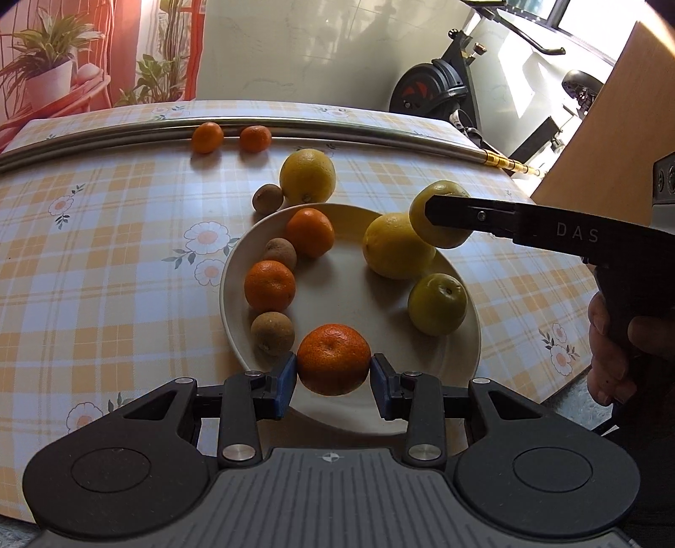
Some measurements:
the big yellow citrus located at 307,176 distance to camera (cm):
27
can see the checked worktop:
Y.
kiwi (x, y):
267,198
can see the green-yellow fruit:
Y.
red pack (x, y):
Not in the image.
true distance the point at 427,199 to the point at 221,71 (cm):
135
